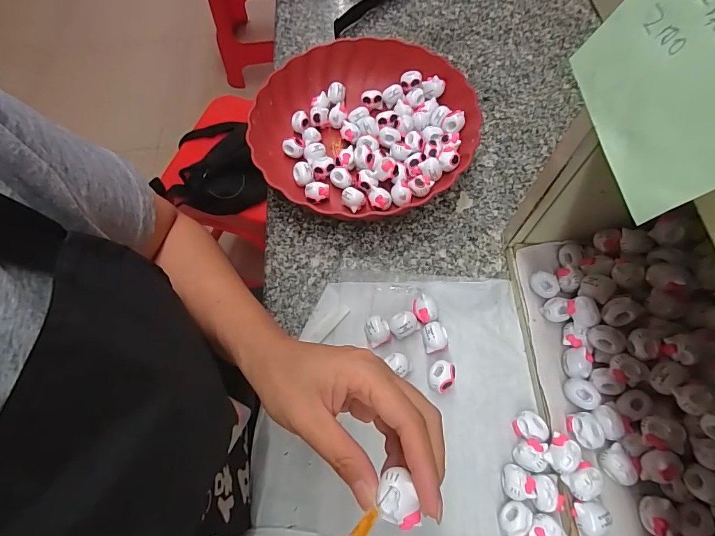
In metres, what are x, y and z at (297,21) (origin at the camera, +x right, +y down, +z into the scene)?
(-0.089, -0.368, 0.562)

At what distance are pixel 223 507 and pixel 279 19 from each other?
617mm

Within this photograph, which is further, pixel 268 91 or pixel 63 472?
pixel 268 91

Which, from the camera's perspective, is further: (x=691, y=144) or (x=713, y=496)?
(x=713, y=496)

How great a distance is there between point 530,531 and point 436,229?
26.7cm

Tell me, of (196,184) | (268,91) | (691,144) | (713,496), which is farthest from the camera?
(196,184)

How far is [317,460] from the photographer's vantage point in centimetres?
31.5

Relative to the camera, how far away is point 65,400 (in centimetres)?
16.0

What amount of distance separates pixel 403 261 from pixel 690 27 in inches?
10.59

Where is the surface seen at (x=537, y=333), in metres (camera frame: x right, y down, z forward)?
(0.158, 0.058, 0.332)

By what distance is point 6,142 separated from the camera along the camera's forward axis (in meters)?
0.166

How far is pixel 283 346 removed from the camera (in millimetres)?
218

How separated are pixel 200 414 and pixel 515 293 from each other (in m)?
0.285

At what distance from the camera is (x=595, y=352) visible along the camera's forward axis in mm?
312

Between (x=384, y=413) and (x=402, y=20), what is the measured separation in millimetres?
566

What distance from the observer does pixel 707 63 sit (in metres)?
0.139

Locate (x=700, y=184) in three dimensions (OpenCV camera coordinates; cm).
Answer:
(12.6, -3.1, 13.8)

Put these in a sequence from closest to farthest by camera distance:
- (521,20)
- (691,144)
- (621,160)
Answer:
(691,144)
(621,160)
(521,20)

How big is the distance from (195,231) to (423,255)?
0.718 ft

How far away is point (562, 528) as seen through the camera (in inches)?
10.81

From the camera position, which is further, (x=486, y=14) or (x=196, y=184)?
(x=196, y=184)

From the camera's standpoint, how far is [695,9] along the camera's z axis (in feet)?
0.469

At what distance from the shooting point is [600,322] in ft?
0.988
